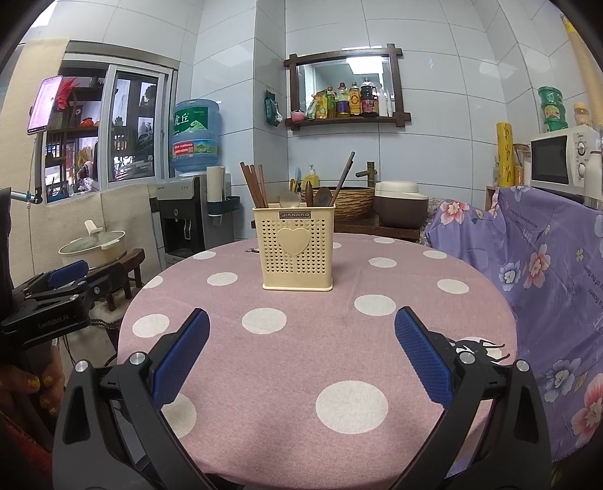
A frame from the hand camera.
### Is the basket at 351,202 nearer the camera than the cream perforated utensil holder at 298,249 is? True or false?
false

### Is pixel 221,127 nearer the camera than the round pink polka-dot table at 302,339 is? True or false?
false

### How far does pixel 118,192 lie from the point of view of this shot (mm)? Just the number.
856

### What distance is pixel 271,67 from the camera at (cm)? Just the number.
111.8

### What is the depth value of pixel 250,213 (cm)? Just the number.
120.6

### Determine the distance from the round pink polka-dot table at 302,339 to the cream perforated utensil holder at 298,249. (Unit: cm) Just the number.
16.3

